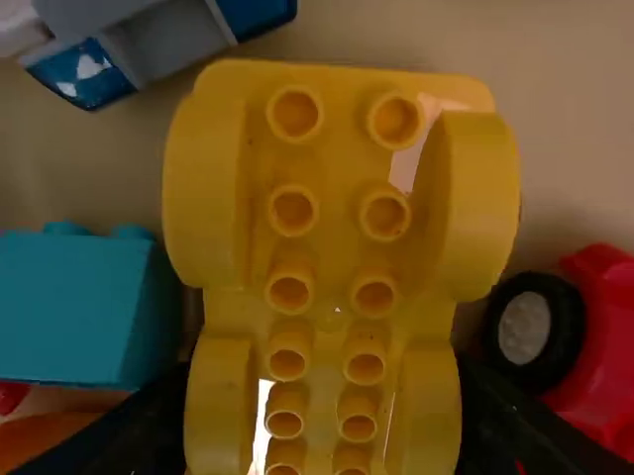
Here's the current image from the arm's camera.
Report the depth value at the block at column 73, row 308.
[a] 0.03 m
[b] 0.04 m
[c] 0.08 m
c

How far is the spot at pixel column 79, row 167 from me, looking through this camera?
[a] 0.37 m
[b] 0.09 m
[c] 0.18 m
[d] 0.04 m
b

How far away from the viewer does the spot at pixel column 221, row 376 sit?
[a] 0.17 m
[b] 0.11 m
[c] 0.07 m
[d] 0.26 m
c

Is the spot at pixel column 513, row 153 or the spot at pixel column 509, row 270 the nearer one?
[a] the spot at pixel column 509, row 270
[b] the spot at pixel column 513, row 153
b

Depth estimate for the spot at pixel column 565, row 98, please.
[a] 0.08 m
[b] 0.04 m
[c] 0.02 m
[d] 0.18 m
a

Estimate the distance from the camera to the spot at pixel column 304, row 69.
[a] 0.06 m
[b] 0.12 m
[c] 0.36 m
[d] 0.20 m
a

Not the pixel distance, the real one: how far is the spot at pixel column 304, row 69 from the block at column 73, row 308?
[a] 0.06 m
[b] 0.15 m
[c] 0.10 m
a

